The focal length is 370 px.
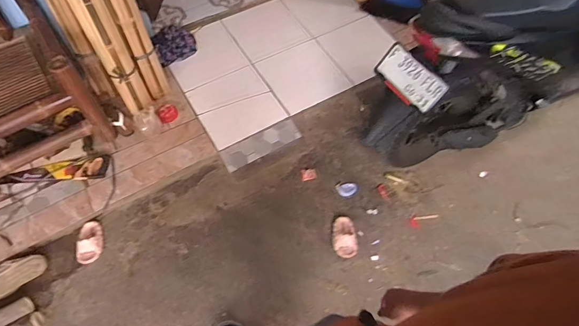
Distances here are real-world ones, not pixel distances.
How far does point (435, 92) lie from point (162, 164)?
4.120 feet

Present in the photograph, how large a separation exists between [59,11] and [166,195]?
913 mm

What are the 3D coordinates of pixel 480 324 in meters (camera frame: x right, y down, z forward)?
(0.150, 0.127, 0.294)

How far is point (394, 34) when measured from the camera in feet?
7.858

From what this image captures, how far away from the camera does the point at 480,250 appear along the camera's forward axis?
1744 mm

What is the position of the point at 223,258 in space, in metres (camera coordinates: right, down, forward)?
(-0.294, 0.421, 1.623)

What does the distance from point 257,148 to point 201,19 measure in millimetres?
914

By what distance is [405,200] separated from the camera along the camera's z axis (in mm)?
1784

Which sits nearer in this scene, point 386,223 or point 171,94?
point 386,223

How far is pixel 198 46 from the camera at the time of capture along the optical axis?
221.5cm

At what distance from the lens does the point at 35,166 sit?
1.727 meters

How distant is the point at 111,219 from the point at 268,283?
76.6 cm

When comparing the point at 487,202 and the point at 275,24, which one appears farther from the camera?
the point at 275,24

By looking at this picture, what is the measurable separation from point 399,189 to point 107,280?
138.8cm

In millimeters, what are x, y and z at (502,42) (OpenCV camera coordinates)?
(684, -387, 1218)

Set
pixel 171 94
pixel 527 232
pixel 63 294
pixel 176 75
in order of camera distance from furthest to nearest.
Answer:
1. pixel 176 75
2. pixel 171 94
3. pixel 527 232
4. pixel 63 294

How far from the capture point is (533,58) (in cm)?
130.0

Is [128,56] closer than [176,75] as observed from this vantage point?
Yes

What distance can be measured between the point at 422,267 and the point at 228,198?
3.027 ft

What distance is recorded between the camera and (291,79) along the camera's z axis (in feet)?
7.037

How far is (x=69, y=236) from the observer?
159.9 centimetres

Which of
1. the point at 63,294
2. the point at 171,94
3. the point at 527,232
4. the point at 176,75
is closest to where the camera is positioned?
the point at 63,294

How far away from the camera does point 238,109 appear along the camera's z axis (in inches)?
75.93
